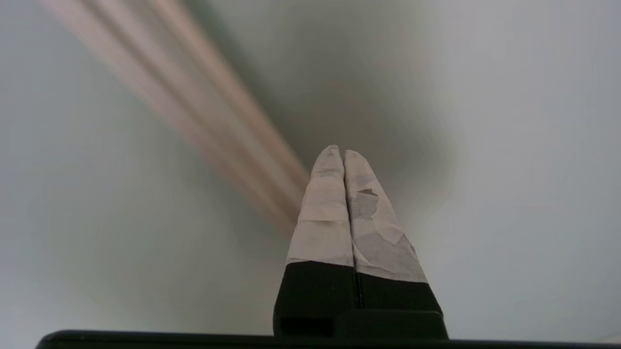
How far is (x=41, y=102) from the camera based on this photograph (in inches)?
6.23
